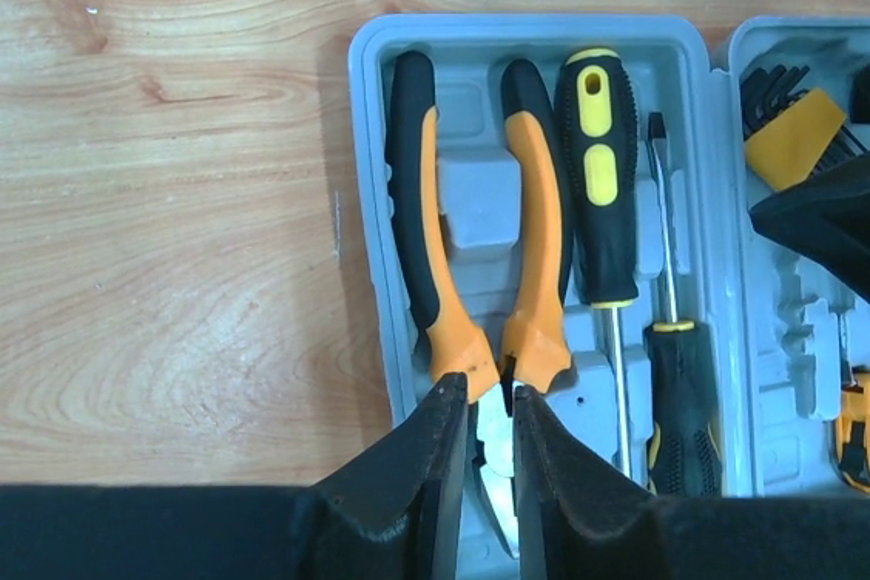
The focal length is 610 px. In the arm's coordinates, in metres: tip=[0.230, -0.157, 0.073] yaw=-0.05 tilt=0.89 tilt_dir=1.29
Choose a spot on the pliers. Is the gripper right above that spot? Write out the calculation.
Pliers: pixel (534, 358)
Spot straight below the gripper: (456, 377)
Gap right in the image ~ 0.025 m
Gap up in the image ~ 0.005 m
Image right, in the arm's axes = (cos(yaw), sin(yaw)) = (cos(-0.05), sin(-0.05)) = (0.999, -0.050)
Image up, in the arm's axes = (-sin(yaw), cos(yaw)) = (0.050, 0.999)
Move = gap right * image right + gap up * image up = 0.025 * (0.999, -0.050) + 0.005 * (0.050, 0.999) = (0.025, 0.004) m
New position = tip + move = (0.230, -0.157) + (0.025, 0.004) = (0.255, -0.153) m
Length of the move = sqrt(0.025**2 + 0.004**2) = 0.025 m
Lined up (within 0.02 m)? 0.025 >= 0.02, so no
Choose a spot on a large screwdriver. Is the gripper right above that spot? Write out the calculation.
Large screwdriver: pixel (596, 104)
Spot straight below the gripper: (456, 377)
Gap right in the image ~ 0.042 m
Gap up in the image ~ 0.086 m
Image right, in the arm's axes = (cos(yaw), sin(yaw)) = (cos(-0.05), sin(-0.05)) = (0.999, -0.050)
Image up, in the arm's axes = (-sin(yaw), cos(yaw)) = (0.050, 0.999)
Move = gap right * image right + gap up * image up = 0.042 * (0.999, -0.050) + 0.086 * (0.050, 0.999) = (0.046, 0.084) m
New position = tip + move = (0.230, -0.157) + (0.046, 0.084) = (0.276, -0.073) m
Length of the move = sqrt(0.046**2 + 0.084**2) = 0.096 m
Lined up (within 0.02 m)? 0.096 >= 0.02, so no
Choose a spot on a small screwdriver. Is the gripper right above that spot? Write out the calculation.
Small screwdriver: pixel (685, 463)
Spot straight below the gripper: (456, 377)
Gap right in the image ~ 0.082 m
Gap up in the image ~ -0.031 m
Image right, in the arm's axes = (cos(yaw), sin(yaw)) = (cos(-0.05), sin(-0.05)) = (0.999, -0.050)
Image up, in the arm's axes = (-sin(yaw), cos(yaw)) = (0.050, 0.999)
Move = gap right * image right + gap up * image up = 0.082 * (0.999, -0.050) + (-0.031) * (0.050, 0.999) = (0.080, -0.035) m
New position = tip + move = (0.230, -0.157) + (0.080, -0.035) = (0.310, -0.192) m
Length of the move = sqrt(0.080**2 + (-0.035)**2) = 0.087 m
Lined up (within 0.02 m)? 0.087 >= 0.02, so no
